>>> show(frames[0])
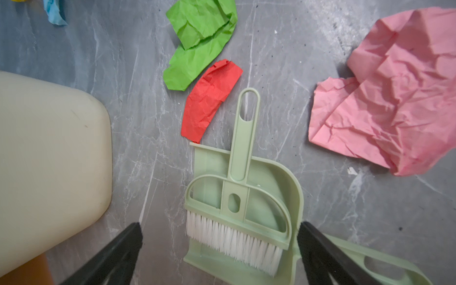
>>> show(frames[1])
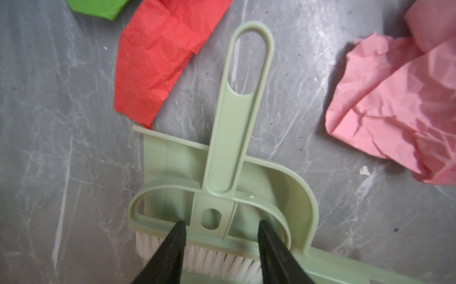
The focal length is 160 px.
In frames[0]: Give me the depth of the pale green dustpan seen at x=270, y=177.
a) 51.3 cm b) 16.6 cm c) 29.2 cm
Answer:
b) 16.6 cm
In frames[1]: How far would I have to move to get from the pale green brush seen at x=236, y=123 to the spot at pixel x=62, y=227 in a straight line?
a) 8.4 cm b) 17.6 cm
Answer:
b) 17.6 cm
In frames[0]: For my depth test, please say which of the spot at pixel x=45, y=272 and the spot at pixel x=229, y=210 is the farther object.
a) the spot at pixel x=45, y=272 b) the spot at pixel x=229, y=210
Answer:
a) the spot at pixel x=45, y=272
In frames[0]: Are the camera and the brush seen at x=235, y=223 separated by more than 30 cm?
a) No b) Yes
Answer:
a) No
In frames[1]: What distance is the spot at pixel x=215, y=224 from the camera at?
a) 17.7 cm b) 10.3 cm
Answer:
b) 10.3 cm
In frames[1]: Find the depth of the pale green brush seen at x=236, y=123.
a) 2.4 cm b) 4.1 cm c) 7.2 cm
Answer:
c) 7.2 cm
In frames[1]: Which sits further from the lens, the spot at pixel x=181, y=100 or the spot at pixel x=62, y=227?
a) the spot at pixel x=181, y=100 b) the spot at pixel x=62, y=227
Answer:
b) the spot at pixel x=62, y=227
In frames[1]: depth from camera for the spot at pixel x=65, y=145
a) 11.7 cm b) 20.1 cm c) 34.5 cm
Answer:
a) 11.7 cm
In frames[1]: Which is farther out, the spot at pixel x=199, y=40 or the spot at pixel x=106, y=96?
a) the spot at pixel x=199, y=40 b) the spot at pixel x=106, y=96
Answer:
b) the spot at pixel x=106, y=96
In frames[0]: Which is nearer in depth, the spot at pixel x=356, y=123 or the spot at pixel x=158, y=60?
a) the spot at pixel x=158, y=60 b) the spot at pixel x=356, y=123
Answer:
b) the spot at pixel x=356, y=123
